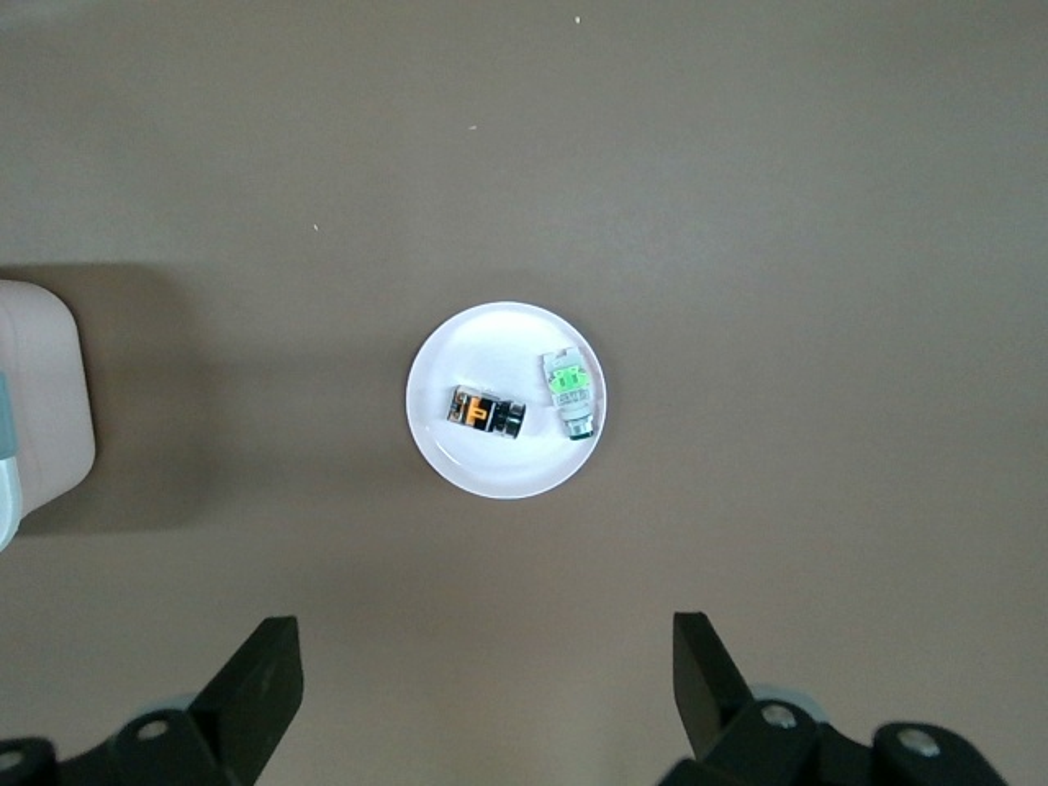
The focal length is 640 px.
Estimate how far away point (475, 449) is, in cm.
60.3
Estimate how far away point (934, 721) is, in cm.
66.9
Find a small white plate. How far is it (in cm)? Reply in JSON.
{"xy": [488, 347], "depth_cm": 58.7}
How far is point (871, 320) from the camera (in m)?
0.597
